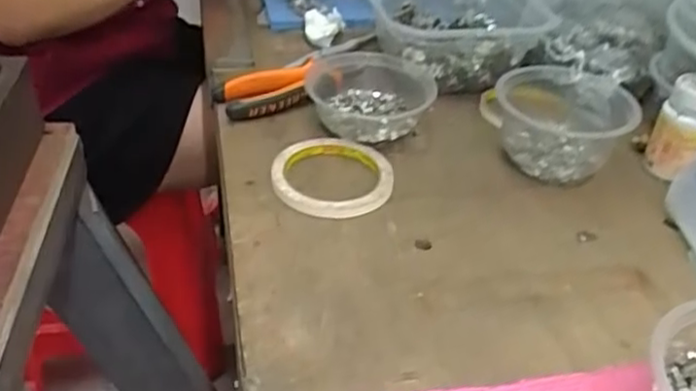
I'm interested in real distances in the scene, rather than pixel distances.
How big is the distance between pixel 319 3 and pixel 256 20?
0.253 ft

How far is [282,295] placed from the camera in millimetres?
450

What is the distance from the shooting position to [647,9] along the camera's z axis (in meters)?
0.719

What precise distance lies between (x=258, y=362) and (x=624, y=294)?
257 mm

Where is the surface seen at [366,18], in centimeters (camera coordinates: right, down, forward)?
(2.2, -20.6, 79.1)

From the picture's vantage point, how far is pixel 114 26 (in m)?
0.814

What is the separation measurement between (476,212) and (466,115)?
0.476 ft

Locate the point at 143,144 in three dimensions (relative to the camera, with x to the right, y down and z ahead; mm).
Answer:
(-257, -64, 848)

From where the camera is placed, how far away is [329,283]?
458 mm

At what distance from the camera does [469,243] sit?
1.653ft

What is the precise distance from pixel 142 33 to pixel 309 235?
48.1cm

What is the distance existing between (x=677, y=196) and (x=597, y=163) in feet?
0.225

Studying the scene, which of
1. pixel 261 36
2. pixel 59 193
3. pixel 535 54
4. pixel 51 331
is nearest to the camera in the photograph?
pixel 59 193

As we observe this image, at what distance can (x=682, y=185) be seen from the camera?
0.557 metres

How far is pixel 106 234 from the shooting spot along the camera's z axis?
735 millimetres

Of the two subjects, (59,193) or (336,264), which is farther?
(59,193)

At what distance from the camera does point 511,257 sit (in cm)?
49.4

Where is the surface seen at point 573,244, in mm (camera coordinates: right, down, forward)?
(171, 37, 514)

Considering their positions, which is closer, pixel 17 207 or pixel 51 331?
pixel 17 207

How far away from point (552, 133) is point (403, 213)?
17.0cm

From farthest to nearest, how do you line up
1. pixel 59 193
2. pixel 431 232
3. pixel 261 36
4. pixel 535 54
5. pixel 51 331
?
pixel 51 331 > pixel 261 36 > pixel 535 54 > pixel 59 193 > pixel 431 232

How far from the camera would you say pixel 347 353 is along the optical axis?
16.46 inches

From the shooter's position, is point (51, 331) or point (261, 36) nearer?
point (261, 36)
